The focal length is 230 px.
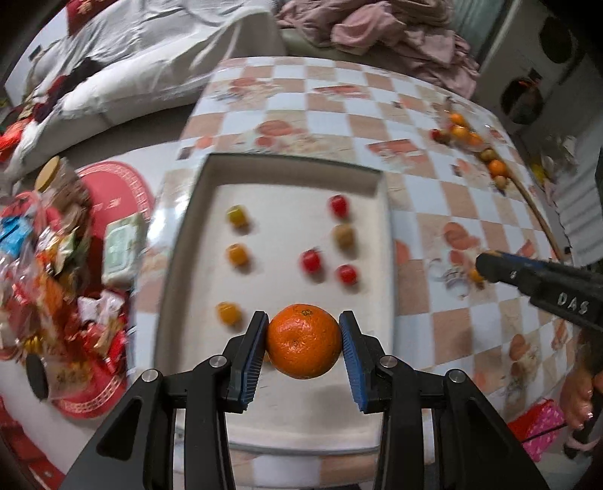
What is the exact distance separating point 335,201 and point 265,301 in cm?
12.6

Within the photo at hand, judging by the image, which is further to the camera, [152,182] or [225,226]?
[152,182]

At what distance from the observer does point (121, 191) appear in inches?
18.40

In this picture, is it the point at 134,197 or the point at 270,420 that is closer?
the point at 270,420

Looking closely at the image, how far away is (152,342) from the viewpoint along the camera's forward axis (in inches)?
7.67

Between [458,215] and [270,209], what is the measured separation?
0.855 ft

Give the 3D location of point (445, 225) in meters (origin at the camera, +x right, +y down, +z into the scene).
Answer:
(0.190, -0.043, 0.269)

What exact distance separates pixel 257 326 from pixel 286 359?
1.9cm

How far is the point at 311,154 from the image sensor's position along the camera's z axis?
28.7 cm

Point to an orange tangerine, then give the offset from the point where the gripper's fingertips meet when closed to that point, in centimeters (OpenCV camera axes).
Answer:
(303, 341), offset (0.0, 0.2, -3.4)

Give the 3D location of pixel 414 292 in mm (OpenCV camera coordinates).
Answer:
(123, 39, 236)

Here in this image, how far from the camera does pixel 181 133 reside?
98.0cm

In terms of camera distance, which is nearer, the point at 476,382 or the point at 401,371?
the point at 401,371

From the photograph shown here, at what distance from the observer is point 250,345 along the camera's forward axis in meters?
0.083

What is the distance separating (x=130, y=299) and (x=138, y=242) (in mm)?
113

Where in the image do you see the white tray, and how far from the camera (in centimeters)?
[358, 425], 18.0 centimeters

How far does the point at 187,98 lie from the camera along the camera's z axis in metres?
0.796

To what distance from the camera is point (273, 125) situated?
11.96 inches

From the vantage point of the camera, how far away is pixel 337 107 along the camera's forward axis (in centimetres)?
33.3
